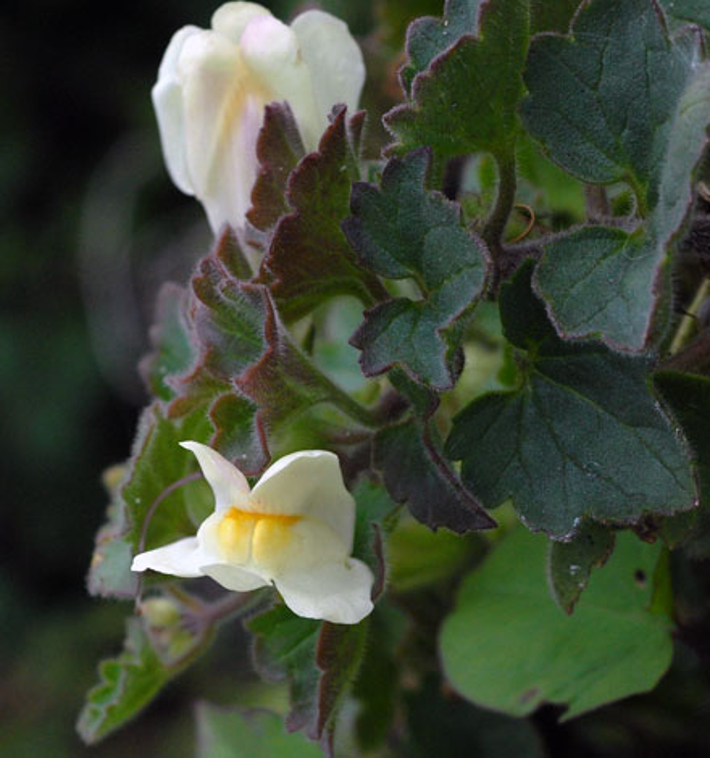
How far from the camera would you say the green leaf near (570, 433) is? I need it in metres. 0.187 metres.
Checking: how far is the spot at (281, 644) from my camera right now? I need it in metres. 0.212 metres.
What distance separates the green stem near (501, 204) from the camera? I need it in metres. 0.198 metres.
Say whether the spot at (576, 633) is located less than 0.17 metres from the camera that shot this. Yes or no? No.
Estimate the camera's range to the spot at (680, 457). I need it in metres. 0.180 metres.
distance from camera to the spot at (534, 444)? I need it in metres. 0.189 metres.
